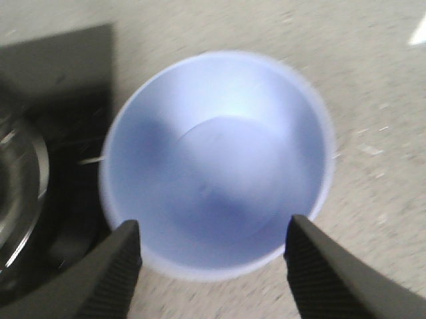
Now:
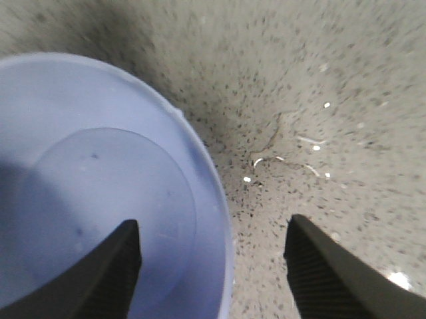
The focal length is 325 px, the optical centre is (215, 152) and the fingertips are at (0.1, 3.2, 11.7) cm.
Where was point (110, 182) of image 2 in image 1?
[228, 154]
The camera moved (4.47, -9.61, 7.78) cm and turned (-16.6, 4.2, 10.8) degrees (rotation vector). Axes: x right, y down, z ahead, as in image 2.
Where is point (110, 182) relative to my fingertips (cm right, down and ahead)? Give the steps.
Match in image 1: (228, 154)
Lens distortion: small
Corrected for the turn = (228, 154) rotated by (16.6, -4.2, -10.8) degrees = (195, 58)
Shift in y = 58 − 182 = -124 px
Pixels from centre = 58 − 152 = -94 px
Depth = (focal length × move down − pixels from centre × move ahead) ÷ shift = (325 × (-9.61) − (-94) × 7.78) ÷ (-124) = (-3123.25 − (-731.32)) ÷ (-124) = -2391.93 ÷ (-124) = 19.3 cm
Right of the camera = (x − centre x) × depth ÷ focal length = (110 − 215) × 19.3 ÷ 325 = -6.2 cm
Down from the camera = (y − centre y) × depth ÷ focal length = (182 − 152) × 19.3 ÷ 325 = 1.8 cm
Offset = (right, down, depth) − fingertips = (-6.2, 1.8, 19.3) − (0.1, 3.2, 11.7) = (-6.3, -1.4, 7.6) cm
Between the fingers? no
